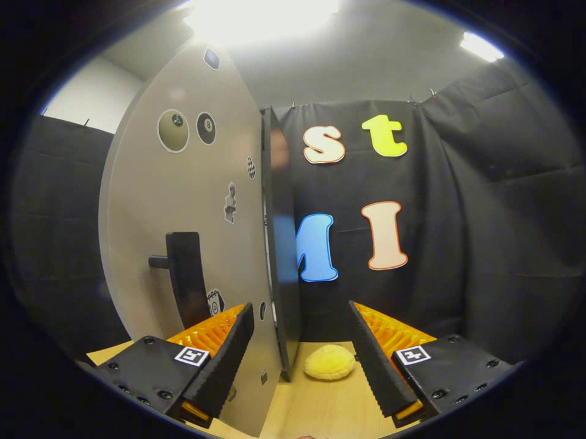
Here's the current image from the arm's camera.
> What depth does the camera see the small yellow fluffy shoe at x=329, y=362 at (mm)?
485 mm.
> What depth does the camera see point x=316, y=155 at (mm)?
854 mm.
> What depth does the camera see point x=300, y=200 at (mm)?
839 mm.
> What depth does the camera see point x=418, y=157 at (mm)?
741 mm.
